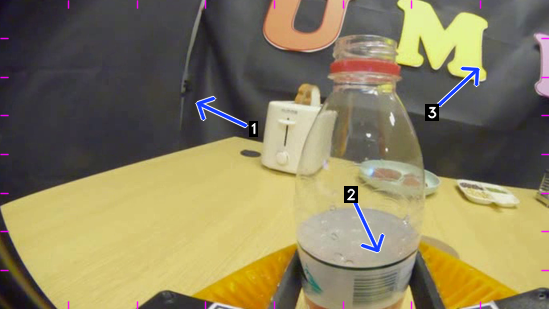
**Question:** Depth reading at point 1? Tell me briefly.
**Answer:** I'd estimate 92.8 cm.

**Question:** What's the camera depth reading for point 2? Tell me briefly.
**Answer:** Point 2 sits about 9.4 cm away.

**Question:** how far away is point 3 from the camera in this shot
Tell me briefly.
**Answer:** It's about 61.1 cm away.

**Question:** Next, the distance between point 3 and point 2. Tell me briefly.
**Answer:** 88.0 cm or so.

